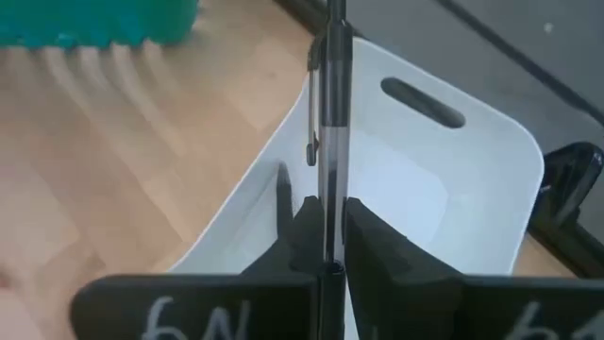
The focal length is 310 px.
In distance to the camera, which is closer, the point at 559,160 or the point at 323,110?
the point at 323,110

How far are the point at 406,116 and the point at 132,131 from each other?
0.203 metres

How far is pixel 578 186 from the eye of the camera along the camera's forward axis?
214 mm

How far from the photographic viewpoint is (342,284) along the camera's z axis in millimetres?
91

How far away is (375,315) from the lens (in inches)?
2.82

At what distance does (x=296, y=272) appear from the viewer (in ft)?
0.199

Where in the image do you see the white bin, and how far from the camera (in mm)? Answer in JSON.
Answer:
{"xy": [426, 189], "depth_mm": 234}

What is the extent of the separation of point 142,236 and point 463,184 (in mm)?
223

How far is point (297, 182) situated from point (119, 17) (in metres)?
0.173

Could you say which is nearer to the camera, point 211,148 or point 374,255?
point 374,255

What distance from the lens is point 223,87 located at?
0.254 meters

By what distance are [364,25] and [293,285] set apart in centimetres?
31.8

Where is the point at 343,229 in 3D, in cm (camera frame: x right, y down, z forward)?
(1.3, 1.9, 9.8)

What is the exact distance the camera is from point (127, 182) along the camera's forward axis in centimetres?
22.2

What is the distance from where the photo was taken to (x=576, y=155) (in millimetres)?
226

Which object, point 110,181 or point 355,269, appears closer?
point 355,269

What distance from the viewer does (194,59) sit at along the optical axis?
26.1 centimetres

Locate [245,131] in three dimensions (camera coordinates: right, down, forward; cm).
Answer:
(-4.4, -2.9, 24.2)
